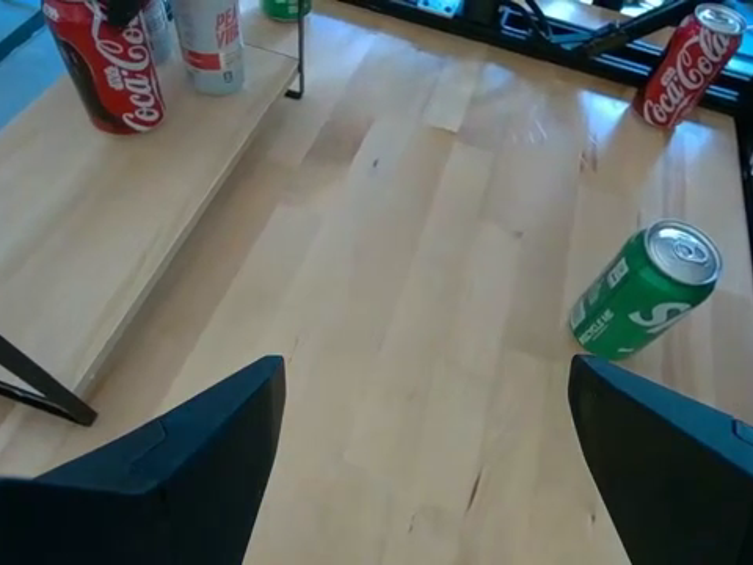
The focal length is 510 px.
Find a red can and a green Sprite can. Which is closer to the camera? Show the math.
Red can: pixel (706, 40), depth ≈ 52.7 cm
Green Sprite can: pixel (658, 280), depth ≈ 34.3 cm
Depths: 34.3 < 52.7
Closer to the camera: green Sprite can
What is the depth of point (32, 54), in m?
1.874
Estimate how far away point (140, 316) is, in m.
0.412
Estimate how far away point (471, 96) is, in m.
0.612
